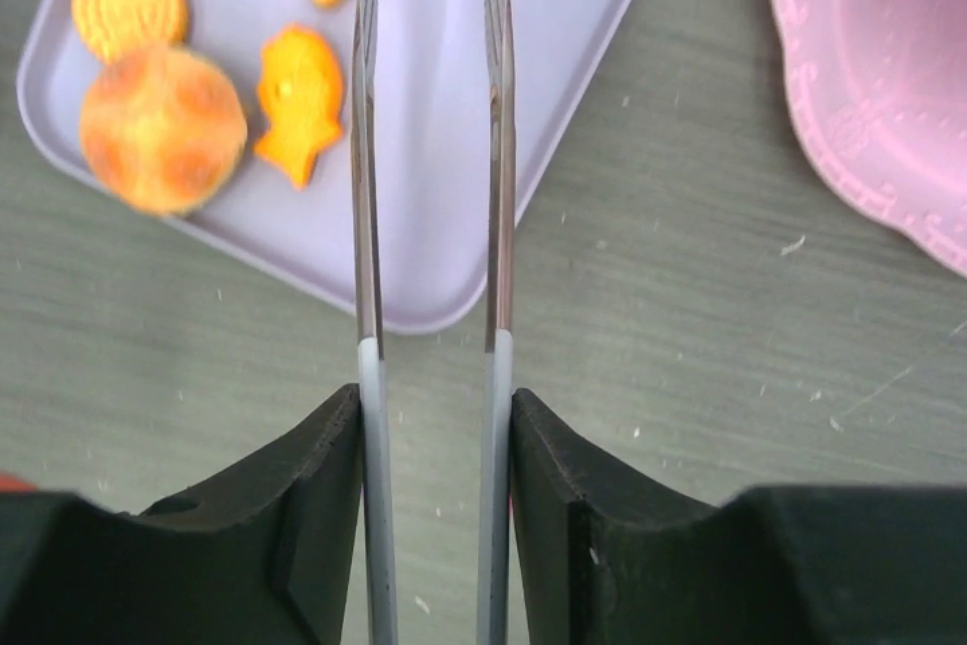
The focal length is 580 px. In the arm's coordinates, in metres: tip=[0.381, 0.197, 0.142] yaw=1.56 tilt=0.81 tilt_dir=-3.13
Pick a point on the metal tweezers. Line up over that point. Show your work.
Metal tweezers: at (367, 383)
Spot straight below the gripper: (444, 350)
Offset right in the picture ≈ -0.015 m
Offset up in the picture ≈ 0.007 m, after correcting for the viewing angle (in raw pixels, the point is below the landing spot)
Picture right, in the arm's axes = (cos(yaw), sin(yaw)) = (cos(1.56), sin(1.56)) = (0.011, 1.000)
Picture up, in the arm's axes = (-sin(yaw), cos(yaw)) = (-1.000, 0.011)
Move = offset right * picture right + offset up * picture up = -0.015 * (0.011, 1.000) + 0.007 * (-1.000, 0.011) = (-0.007, -0.015) m
Goal = tip + move = (0.381, 0.197) + (-0.007, -0.015) = (0.374, 0.182) m
Distance to move = sqrt((-0.007)^2 + (-0.015)^2) = 0.017 m
Lined up before the move (within 0.02 m)? 0.017 < 0.02, so yes
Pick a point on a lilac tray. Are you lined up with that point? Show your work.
Lilac tray: at (275, 227)
Spot straight below the gripper: (444, 350)
Offset right in the picture ≈ -0.077 m
Offset up in the picture ≈ 0.057 m
Picture right, in the arm's axes = (cos(yaw), sin(yaw)) = (cos(1.56), sin(1.56)) = (0.011, 1.000)
Picture up, in the arm's axes = (-sin(yaw), cos(yaw)) = (-1.000, 0.011)
Move = offset right * picture right + offset up * picture up = -0.077 * (0.011, 1.000) + 0.057 * (-1.000, 0.011) = (-0.058, -0.076) m
Goal = tip + move = (0.381, 0.197) + (-0.058, -0.076) = (0.323, 0.121) m
Distance to move = sqrt((-0.058)^2 + (-0.076)^2) = 0.096 m
Lined up (within 0.02 m)? 0.096 >= 0.02, so no
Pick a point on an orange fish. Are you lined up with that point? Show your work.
Orange fish: at (300, 83)
Spot straight below the gripper: (444, 350)
Offset right in the picture ≈ -0.059 m
Offset up in the picture ≈ 0.113 m
Picture right, in the arm's axes = (cos(yaw), sin(yaw)) = (cos(1.56), sin(1.56)) = (0.011, 1.000)
Picture up, in the arm's axes = (-sin(yaw), cos(yaw)) = (-1.000, 0.011)
Move = offset right * picture right + offset up * picture up = -0.059 * (0.011, 1.000) + 0.113 * (-1.000, 0.011) = (-0.114, -0.058) m
Goal = tip + move = (0.381, 0.197) + (-0.114, -0.058) = (0.267, 0.139) m
Distance to move = sqrt((-0.114)^2 + (-0.058)^2) = 0.128 m
Lined up (within 0.02 m)? 0.128 >= 0.02, so no
